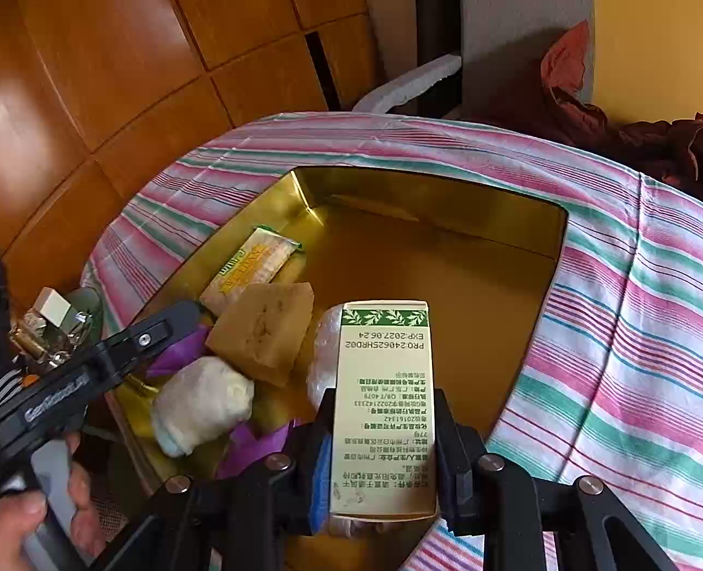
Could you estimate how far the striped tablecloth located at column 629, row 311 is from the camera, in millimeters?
177 mm.
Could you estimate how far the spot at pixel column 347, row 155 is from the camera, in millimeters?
428 mm.
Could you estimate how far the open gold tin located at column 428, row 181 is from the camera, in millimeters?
257 mm.
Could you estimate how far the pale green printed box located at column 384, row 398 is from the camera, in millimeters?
95 mm.
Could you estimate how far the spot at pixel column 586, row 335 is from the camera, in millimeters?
176 mm.
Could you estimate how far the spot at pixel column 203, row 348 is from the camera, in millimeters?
240 mm.
